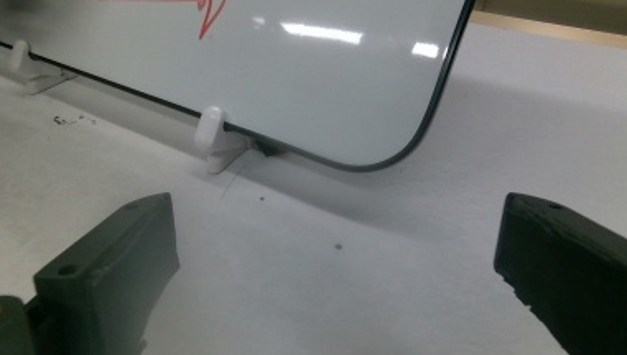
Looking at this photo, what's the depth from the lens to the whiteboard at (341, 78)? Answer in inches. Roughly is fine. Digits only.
6
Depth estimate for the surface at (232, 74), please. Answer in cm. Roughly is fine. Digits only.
18
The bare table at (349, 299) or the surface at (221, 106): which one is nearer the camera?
bare table at (349, 299)
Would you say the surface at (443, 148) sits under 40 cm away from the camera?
yes
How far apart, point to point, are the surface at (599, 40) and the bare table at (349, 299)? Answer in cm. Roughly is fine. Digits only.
33
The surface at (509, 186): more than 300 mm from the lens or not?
no
